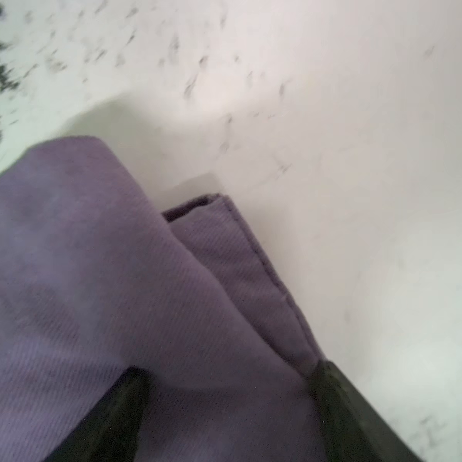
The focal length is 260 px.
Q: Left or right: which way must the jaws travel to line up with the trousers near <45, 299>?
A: Left for the trousers near <45, 299>.
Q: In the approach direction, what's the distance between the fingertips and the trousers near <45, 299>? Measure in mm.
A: 13 millimetres more.
